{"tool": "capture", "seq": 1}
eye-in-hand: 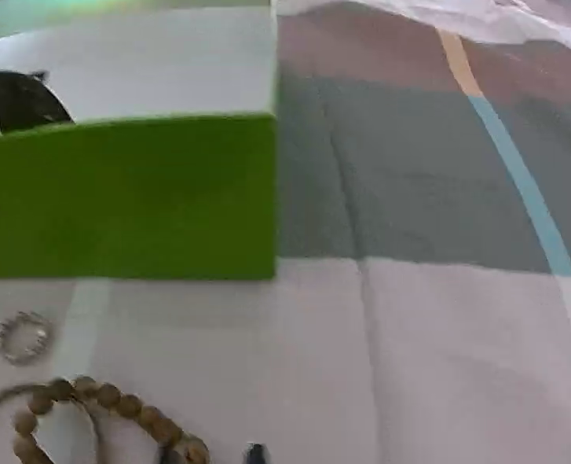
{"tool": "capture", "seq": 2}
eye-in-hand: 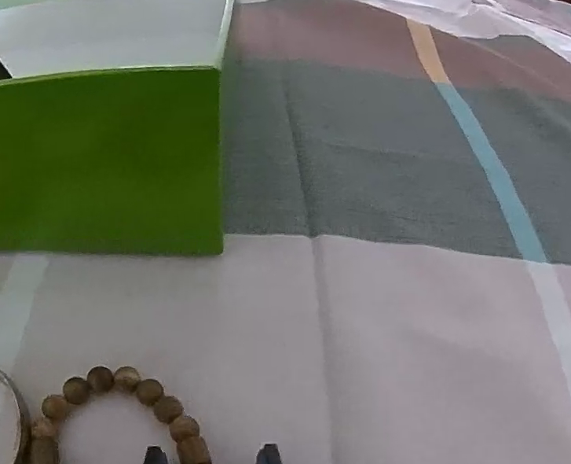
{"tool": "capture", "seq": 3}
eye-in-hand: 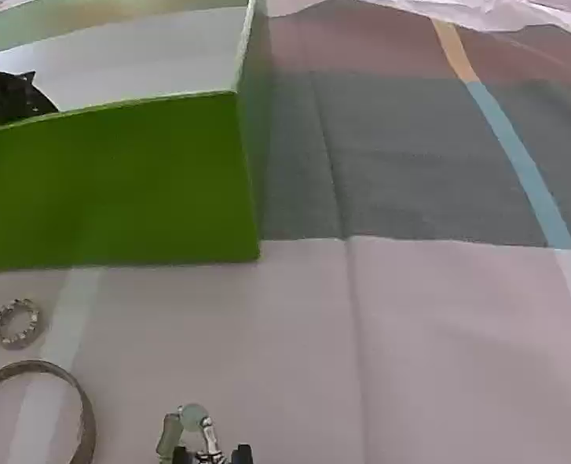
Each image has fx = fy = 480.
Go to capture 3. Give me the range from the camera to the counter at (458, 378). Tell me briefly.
Roughly 0.151 meters.
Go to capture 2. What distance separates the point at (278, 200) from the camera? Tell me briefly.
The point at (278, 200) sits about 0.202 meters away.
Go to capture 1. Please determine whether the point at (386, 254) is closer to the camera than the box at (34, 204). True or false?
false
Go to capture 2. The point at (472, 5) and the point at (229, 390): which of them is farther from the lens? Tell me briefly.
The point at (472, 5) is the more distant one.
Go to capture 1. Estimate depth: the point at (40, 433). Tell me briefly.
The camera is 0.139 meters from the point at (40, 433).
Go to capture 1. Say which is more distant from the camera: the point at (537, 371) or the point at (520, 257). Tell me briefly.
I'd go with the point at (520, 257).
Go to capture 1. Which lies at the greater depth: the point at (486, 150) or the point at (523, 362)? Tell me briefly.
I'd go with the point at (486, 150).
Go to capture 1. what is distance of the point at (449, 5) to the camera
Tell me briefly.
Estimated at 0.461 meters.
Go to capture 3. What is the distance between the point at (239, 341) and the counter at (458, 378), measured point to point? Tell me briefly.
Just about 0.077 meters.
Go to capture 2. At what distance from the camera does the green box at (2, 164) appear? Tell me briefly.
That's 0.136 meters.
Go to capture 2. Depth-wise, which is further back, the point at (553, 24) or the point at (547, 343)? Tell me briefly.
Looks like the point at (553, 24).
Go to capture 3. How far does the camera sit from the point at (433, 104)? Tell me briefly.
The point at (433, 104) sits about 0.283 meters away.
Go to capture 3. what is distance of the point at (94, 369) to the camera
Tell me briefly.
Roughly 0.157 meters from the viewpoint.
